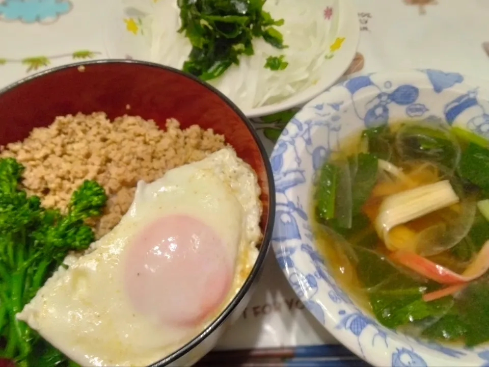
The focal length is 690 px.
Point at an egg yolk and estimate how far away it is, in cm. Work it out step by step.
Location: (178, 270)
Opposite edges: (164, 216), (191, 325)
Apparent size = sqrt((191 - 164)^2 + (325 - 216)^2) = 112 px
True size ≈ 4.0 cm
Distance = focal length * true size / apparent size = 690 * 4.0 / 112 = 24.6 cm
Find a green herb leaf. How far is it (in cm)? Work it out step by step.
Location: (406, 307)
Opposite edges: (372, 307), (452, 306)
Apparent size = sqrt((452 - 372)^2 + (307 - 306)^2) = 80 px
True size ≈ 3.1 cm
Distance = focal length * true size / apparent size = 690 * 3.1 / 80 = 26.7 cm
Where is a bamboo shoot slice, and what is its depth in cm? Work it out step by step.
Location: (412, 206)
Opposite edges: (375, 226), (451, 186)
Apparent size = sqrt((451 - 375)^2 + (226 - 186)^2) = 86 px
True size ≈ 3.7 cm
Distance = focal length * true size / apparent size = 690 * 3.7 / 86 = 29.7 cm
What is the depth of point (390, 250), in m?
0.286
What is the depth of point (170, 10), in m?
0.351
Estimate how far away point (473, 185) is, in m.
0.297
